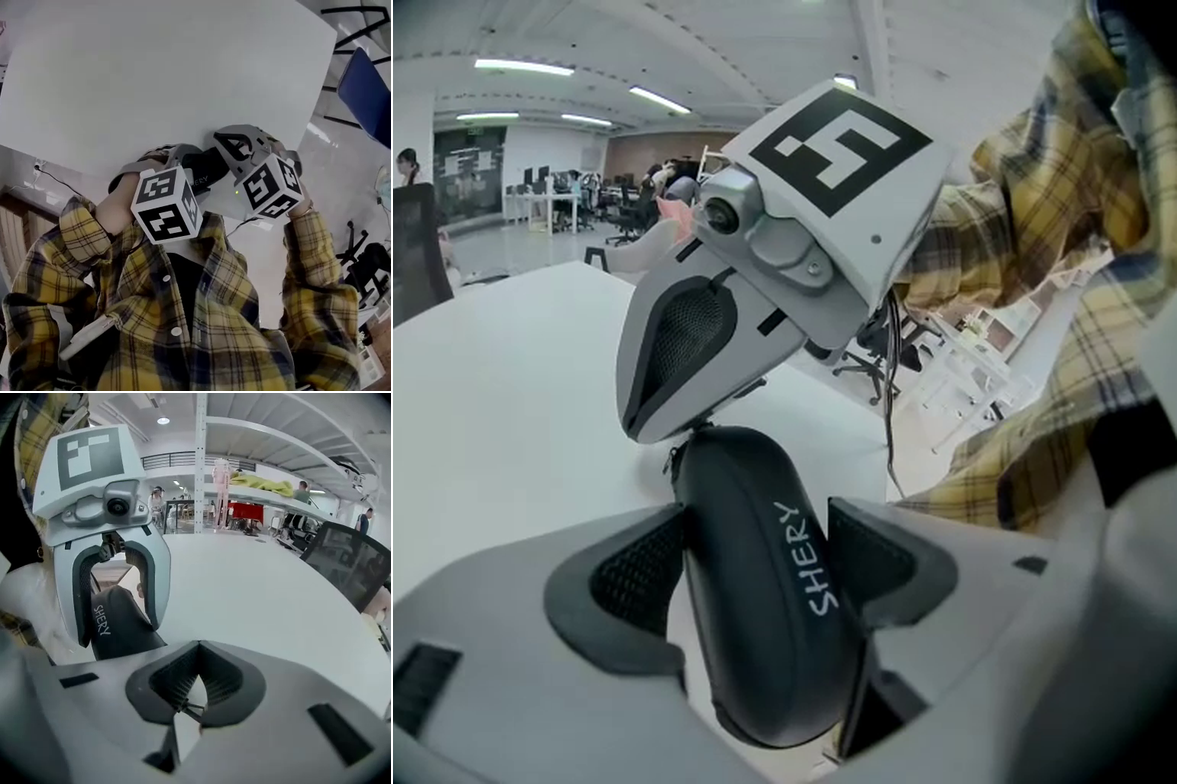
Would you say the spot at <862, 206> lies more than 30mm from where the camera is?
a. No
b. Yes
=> b.
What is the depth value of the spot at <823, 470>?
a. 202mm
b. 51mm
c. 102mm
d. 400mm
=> a.
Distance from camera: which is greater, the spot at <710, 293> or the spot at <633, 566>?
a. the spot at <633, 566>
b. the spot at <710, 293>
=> b.
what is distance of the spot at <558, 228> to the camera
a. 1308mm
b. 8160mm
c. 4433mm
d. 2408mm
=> d.
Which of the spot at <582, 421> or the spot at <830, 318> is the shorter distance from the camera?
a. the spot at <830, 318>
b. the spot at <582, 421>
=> a.
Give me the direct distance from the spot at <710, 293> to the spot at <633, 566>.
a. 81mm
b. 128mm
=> b.
